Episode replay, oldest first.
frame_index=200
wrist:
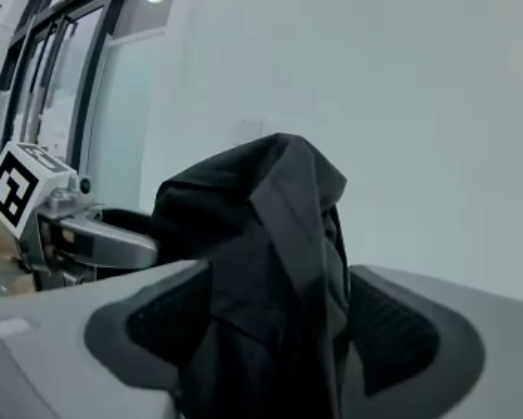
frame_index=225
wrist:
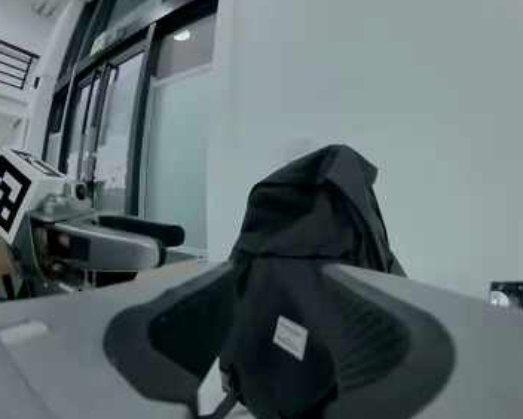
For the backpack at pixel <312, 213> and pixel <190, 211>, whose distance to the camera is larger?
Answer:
pixel <190, 211>
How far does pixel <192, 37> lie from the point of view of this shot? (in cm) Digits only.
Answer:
133.1
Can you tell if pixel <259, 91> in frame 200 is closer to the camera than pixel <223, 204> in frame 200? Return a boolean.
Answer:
False
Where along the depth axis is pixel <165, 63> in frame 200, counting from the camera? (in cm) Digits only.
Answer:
61.9
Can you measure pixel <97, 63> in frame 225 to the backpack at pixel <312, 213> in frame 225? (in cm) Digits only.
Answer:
280.8
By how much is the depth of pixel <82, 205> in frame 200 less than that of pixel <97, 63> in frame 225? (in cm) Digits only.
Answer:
156.4
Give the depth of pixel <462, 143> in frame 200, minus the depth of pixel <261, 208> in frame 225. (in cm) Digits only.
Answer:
8.9
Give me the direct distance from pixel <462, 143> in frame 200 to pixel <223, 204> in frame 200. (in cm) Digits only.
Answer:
64.5
